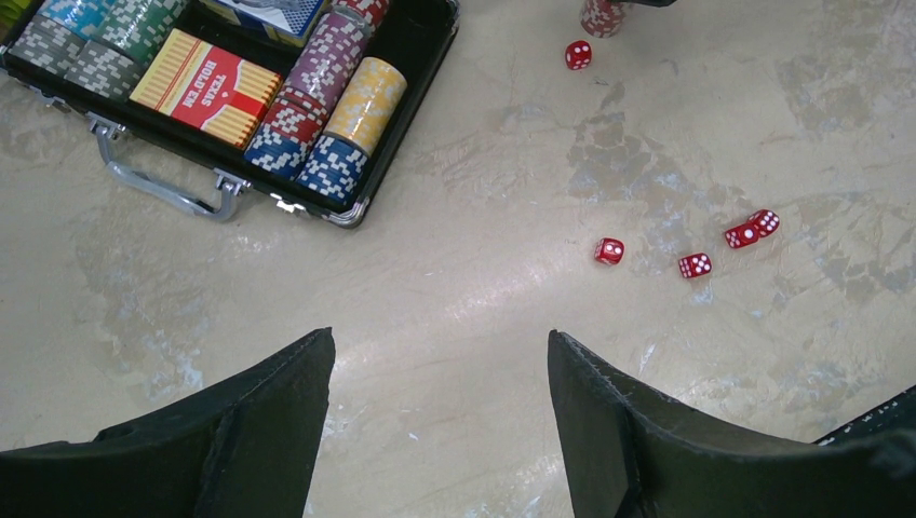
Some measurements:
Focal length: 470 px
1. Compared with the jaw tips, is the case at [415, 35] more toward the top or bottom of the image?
top
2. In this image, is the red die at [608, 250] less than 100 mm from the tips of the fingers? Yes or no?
no
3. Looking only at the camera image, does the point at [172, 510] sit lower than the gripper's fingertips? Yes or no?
yes
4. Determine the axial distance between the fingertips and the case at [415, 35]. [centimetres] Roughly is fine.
32
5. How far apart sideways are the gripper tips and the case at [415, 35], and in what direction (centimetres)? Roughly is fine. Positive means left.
3
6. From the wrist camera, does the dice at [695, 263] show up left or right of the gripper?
right
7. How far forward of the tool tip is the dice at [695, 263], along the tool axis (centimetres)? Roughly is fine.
16
